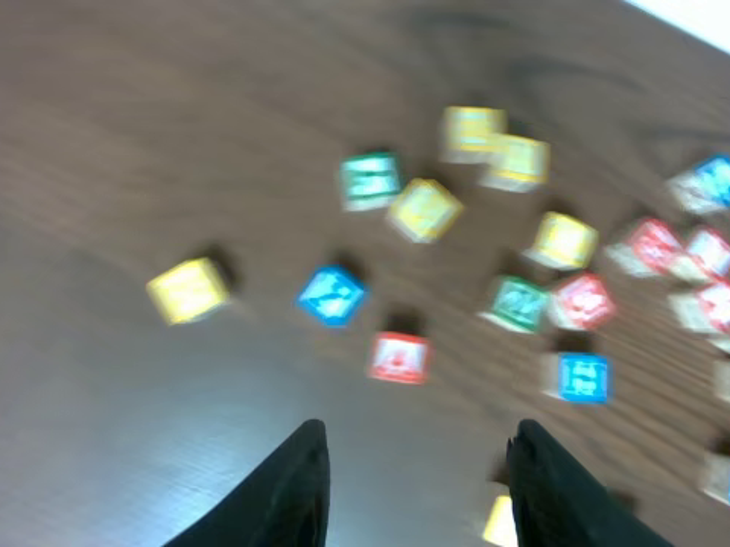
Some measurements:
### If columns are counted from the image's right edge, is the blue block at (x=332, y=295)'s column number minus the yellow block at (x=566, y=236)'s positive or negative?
positive

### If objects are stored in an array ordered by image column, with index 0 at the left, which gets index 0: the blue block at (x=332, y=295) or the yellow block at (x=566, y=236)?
the blue block

